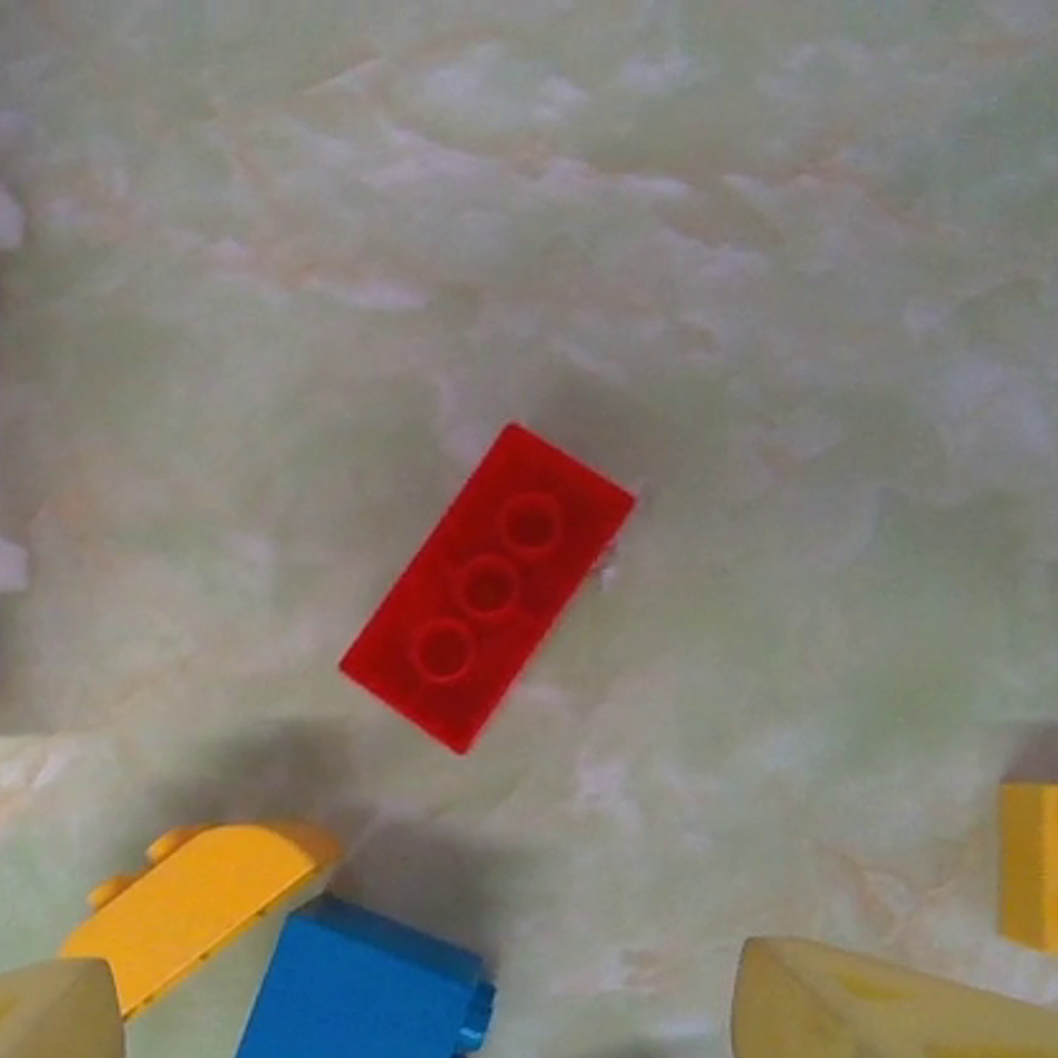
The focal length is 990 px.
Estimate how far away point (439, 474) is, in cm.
23.2
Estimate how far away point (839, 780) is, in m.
0.21
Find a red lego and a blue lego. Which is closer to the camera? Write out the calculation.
Red lego: at (532, 520), depth ≈ 20.7 cm
Blue lego: at (368, 1018), depth ≈ 18.5 cm
Compare the depths: 18.5 < 20.7
Answer: blue lego
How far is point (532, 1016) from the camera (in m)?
0.21
